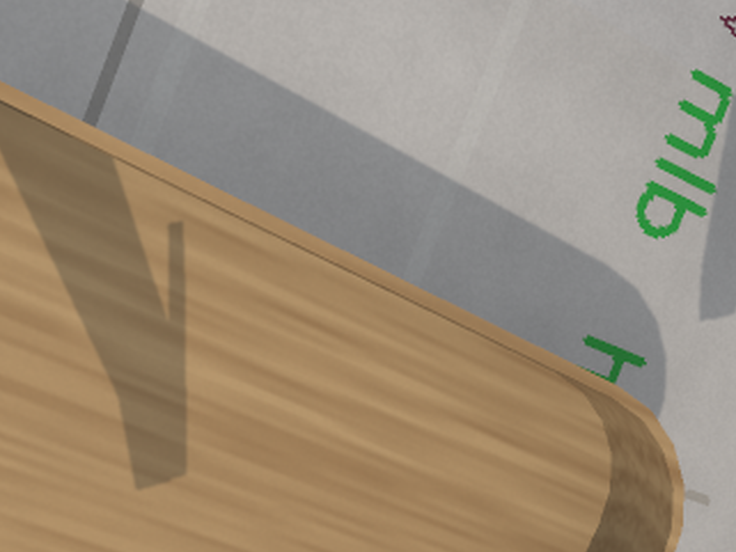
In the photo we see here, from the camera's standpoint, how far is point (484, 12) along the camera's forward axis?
15.2 centimetres

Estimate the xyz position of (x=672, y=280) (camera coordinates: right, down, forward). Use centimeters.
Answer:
(5.7, 0.1, 16.4)

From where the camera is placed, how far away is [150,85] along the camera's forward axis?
141mm

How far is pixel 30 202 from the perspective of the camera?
13.5cm

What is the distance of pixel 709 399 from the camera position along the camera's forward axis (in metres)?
0.169

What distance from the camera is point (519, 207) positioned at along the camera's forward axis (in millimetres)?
156

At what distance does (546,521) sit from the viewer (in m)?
0.159

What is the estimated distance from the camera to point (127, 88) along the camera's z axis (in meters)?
0.140

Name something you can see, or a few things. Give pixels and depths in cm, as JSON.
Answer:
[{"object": "tray", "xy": [147, 459], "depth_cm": 14.2}]

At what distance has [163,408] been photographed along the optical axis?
142mm
